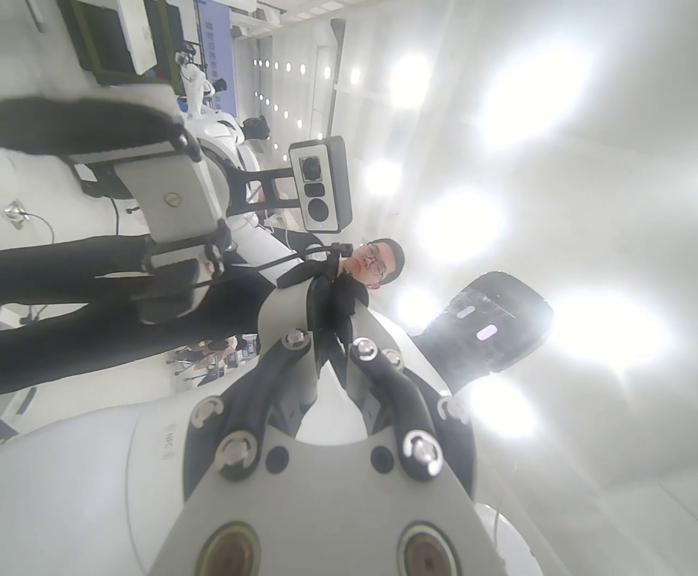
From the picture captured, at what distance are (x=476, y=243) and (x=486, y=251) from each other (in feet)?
0.677

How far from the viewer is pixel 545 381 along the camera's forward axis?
349.8cm

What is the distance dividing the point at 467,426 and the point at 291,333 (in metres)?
0.066

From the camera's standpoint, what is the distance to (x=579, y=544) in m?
3.428

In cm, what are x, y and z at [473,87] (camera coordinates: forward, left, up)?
(361.8, -204.5, 296.1)

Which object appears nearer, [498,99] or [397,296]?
[498,99]

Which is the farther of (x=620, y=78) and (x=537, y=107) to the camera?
(x=537, y=107)

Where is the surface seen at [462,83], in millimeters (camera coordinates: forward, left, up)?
(3693, -1930, 3072)

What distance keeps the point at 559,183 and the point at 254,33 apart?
7.118 meters

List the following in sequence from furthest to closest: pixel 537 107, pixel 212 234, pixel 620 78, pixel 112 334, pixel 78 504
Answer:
pixel 537 107 → pixel 620 78 → pixel 112 334 → pixel 78 504 → pixel 212 234

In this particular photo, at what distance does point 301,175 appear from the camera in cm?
18.6

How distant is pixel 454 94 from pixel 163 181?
16.638ft

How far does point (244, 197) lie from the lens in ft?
0.748

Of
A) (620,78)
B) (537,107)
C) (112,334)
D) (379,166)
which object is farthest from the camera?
(379,166)

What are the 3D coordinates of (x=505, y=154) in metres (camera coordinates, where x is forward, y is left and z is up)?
(3.563, -2.493, 1.933)

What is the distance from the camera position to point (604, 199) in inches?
121.39

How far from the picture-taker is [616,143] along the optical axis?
114.69 inches

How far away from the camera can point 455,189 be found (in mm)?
4071

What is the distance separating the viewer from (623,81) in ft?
8.939

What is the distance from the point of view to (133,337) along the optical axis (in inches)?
26.44

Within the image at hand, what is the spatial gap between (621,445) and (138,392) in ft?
18.576

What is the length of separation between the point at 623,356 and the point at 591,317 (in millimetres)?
519

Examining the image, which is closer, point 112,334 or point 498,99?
point 112,334
